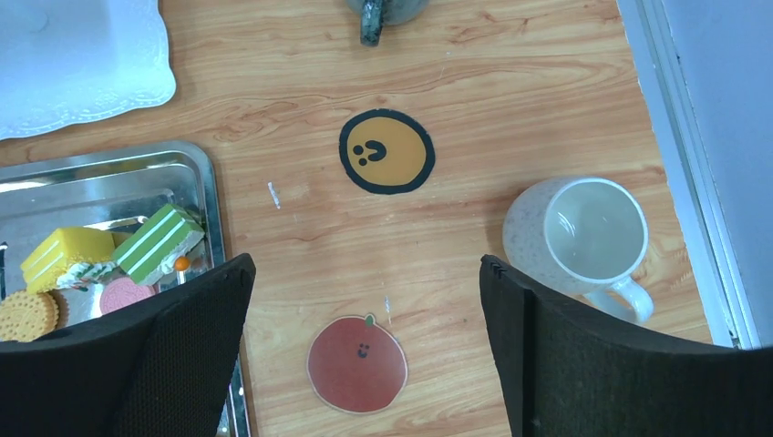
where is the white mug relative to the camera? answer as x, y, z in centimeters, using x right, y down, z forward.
17.4, 1.7, 35.2
